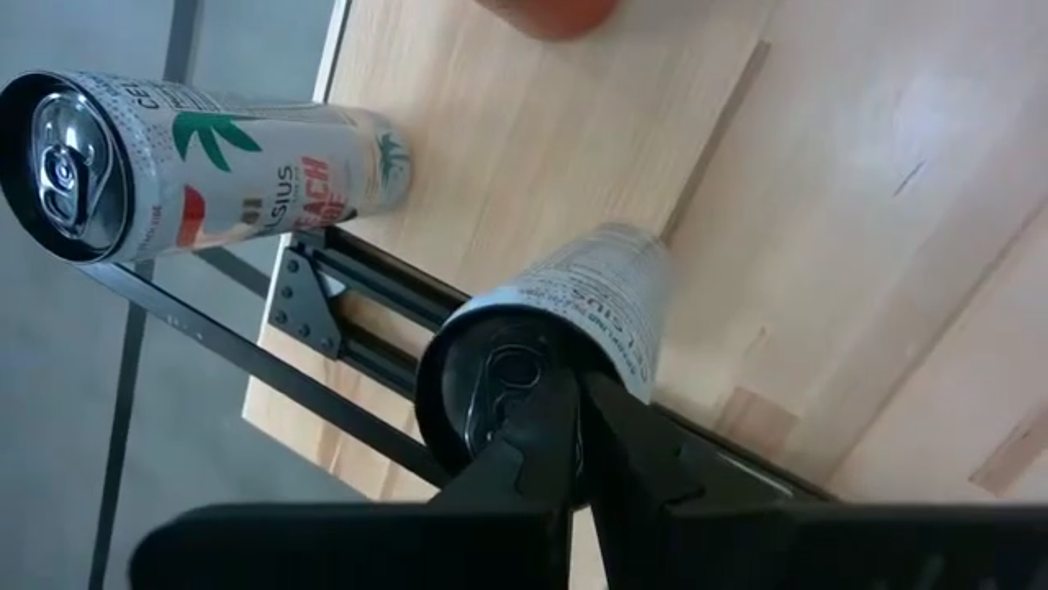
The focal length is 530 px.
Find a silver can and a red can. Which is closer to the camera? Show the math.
Silver can: at (154, 169), depth ~ 14.9 cm
Red can: at (562, 27), depth ~ 21.8 cm
Compare the depths: 14.9 < 21.8
Closer: silver can
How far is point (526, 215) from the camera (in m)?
0.27
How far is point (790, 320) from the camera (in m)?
0.29
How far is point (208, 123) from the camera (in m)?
0.17
